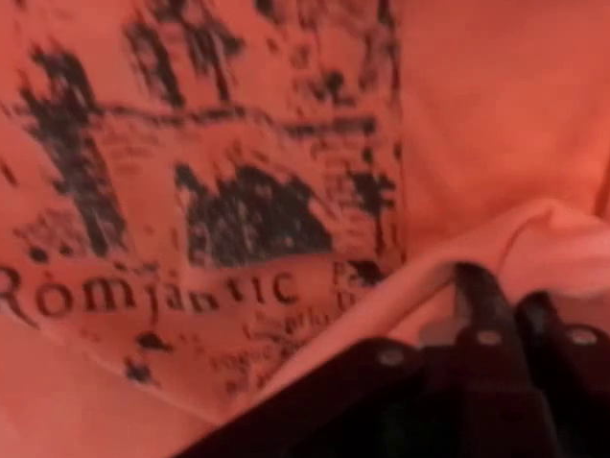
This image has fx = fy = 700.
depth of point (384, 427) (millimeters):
118
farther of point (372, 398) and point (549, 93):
point (549, 93)
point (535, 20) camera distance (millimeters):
147
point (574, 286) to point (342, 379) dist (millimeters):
65
